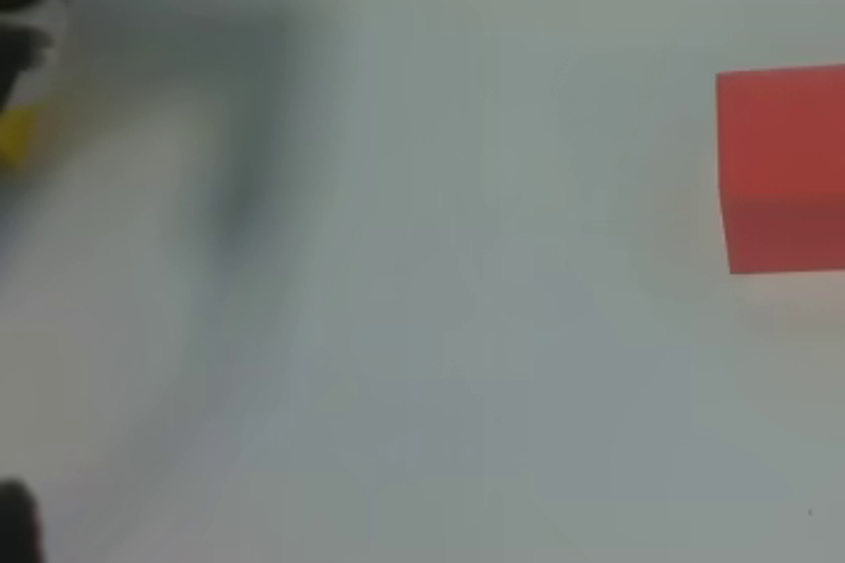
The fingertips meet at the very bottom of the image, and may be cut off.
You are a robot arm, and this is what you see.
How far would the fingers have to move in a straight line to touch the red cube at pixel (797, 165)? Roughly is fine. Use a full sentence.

The distance separating the red cube at pixel (797, 165) from the fingertips is 23 cm.

